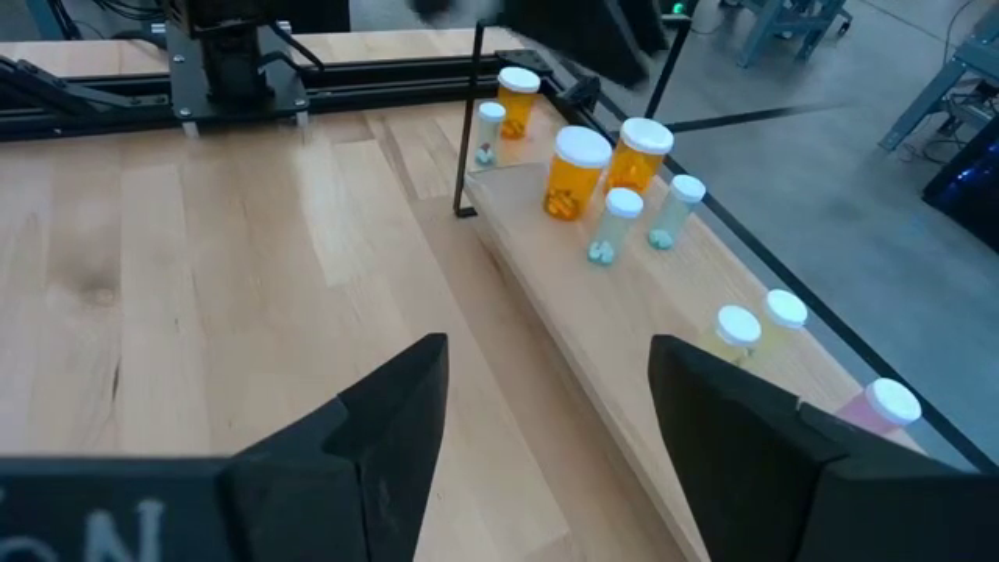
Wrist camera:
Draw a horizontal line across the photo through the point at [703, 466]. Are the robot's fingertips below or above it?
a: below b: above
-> b
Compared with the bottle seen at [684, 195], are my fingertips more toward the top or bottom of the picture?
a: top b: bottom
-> b
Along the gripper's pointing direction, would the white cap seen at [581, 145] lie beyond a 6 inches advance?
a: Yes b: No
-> a
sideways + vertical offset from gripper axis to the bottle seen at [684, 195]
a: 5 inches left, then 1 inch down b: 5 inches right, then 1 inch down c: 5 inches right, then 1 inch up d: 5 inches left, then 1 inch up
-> b
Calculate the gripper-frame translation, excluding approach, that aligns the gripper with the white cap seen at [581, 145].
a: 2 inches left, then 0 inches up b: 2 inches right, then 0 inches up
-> b
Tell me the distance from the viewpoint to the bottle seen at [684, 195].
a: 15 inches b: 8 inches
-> a
